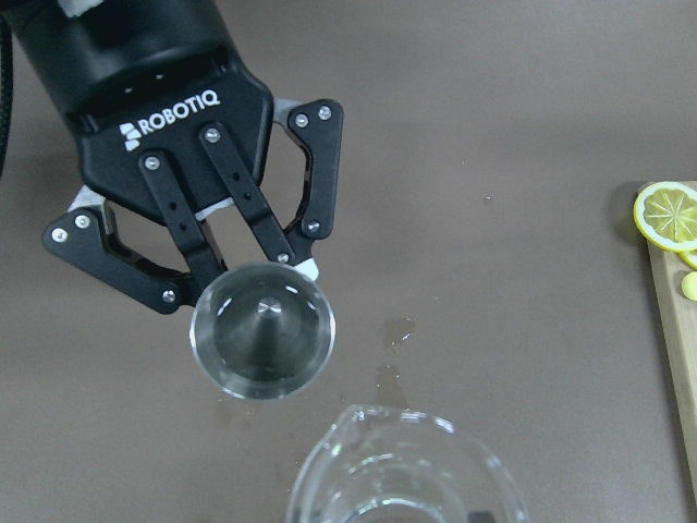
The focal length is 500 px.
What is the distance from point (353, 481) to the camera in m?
0.359

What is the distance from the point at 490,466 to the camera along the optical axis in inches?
14.25

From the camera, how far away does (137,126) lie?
0.645 feet

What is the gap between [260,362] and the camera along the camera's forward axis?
17.6 centimetres

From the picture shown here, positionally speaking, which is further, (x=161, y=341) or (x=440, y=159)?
(x=440, y=159)

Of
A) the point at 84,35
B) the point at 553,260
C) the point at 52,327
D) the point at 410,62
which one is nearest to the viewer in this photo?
the point at 84,35

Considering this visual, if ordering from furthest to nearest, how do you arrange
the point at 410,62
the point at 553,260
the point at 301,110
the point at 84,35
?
the point at 410,62
the point at 553,260
the point at 301,110
the point at 84,35

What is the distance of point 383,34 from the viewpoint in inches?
17.51

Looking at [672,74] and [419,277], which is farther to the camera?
[672,74]

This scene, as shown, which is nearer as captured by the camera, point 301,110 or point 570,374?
point 301,110

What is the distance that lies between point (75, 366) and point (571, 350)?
36.7cm

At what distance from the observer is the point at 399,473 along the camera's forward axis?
364 mm

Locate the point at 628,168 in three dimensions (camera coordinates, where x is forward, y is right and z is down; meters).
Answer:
(0.428, 0.237, -0.078)

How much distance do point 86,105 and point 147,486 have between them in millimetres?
269

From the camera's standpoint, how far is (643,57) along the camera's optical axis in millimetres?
457

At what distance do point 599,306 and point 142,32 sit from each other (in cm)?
36.8

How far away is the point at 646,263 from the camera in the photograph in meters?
0.408

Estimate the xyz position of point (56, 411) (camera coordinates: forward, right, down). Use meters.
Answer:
(0.351, -0.205, 0.106)

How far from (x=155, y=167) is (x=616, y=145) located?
391 millimetres

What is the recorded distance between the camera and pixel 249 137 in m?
0.207

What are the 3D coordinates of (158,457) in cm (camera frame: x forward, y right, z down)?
(34.9, -13.3, 13.7)

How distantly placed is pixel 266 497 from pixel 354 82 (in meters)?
0.332

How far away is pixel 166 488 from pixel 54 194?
235 mm
